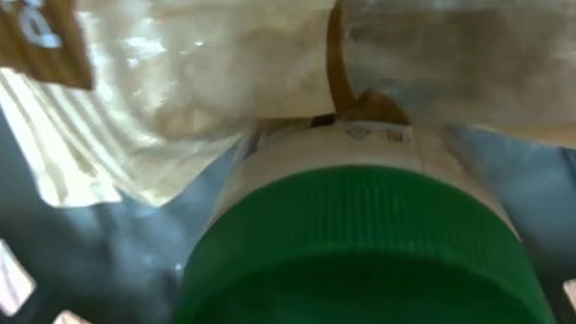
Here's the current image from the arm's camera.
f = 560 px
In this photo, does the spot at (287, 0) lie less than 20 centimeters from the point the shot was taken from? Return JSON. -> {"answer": true}
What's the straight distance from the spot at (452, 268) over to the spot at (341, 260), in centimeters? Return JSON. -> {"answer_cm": 1.4}
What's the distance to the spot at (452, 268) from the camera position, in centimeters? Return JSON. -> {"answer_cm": 7.1}
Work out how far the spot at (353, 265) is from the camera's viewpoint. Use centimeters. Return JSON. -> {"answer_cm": 7.2}
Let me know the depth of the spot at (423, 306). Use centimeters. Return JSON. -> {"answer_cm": 7.1}
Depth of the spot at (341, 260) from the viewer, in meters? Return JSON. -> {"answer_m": 0.072}
